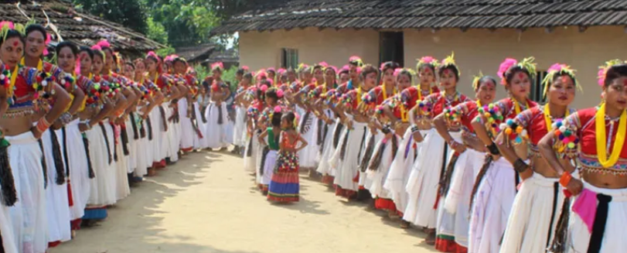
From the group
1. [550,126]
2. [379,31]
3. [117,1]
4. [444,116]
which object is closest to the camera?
[550,126]

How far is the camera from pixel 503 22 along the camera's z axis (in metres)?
13.4

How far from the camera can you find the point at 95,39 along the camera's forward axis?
14.9 meters

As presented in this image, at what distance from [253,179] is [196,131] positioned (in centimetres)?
389

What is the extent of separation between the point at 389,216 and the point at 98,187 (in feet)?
12.0

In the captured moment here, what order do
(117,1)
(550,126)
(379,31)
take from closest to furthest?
(550,126)
(379,31)
(117,1)

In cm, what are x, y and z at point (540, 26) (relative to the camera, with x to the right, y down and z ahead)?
(364, -160, 1277)

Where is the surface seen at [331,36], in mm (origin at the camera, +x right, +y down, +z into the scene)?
(426, -2196, 19079)

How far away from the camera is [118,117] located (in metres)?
9.74

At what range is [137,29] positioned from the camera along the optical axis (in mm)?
28944

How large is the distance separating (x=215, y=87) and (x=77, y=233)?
8.24 metres

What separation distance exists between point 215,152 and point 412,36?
488 cm

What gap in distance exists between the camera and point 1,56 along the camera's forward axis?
6.34 meters

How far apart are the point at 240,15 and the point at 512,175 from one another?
1589 cm

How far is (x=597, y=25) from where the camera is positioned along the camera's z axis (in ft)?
41.1

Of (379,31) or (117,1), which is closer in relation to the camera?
(379,31)

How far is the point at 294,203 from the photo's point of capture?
35.2 ft

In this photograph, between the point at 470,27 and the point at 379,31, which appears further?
the point at 379,31

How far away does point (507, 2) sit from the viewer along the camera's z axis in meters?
14.1

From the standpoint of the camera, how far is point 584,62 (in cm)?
1283

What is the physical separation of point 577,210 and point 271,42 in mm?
16453

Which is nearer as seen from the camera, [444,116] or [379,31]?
[444,116]

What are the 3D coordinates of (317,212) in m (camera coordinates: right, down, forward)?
(0.05, 1.13, 10.17)
